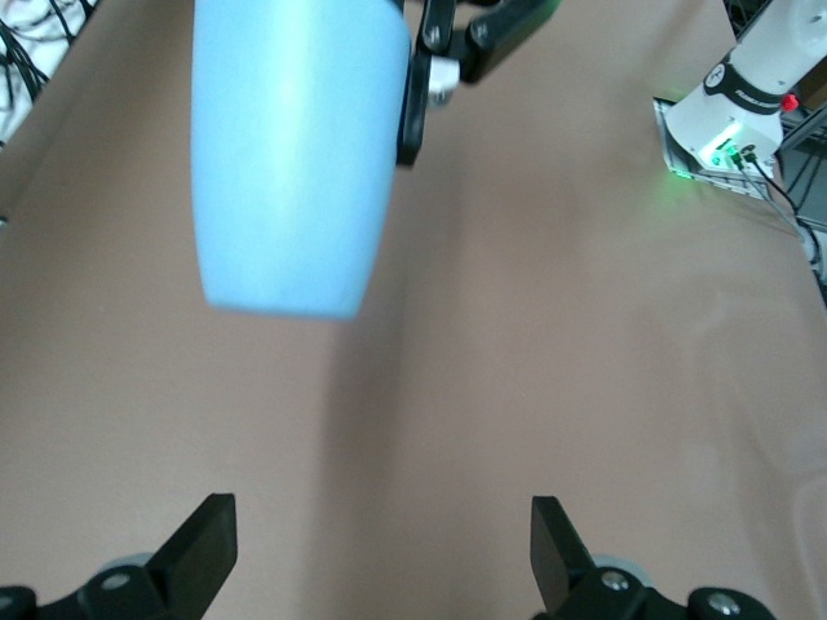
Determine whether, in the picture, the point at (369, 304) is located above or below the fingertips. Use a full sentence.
In the picture, the point at (369, 304) is above the fingertips.
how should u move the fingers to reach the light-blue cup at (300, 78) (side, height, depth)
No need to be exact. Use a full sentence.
I'd say 1 in to the left, 6 in up and 1 in forward.
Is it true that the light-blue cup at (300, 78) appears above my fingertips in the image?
Yes.
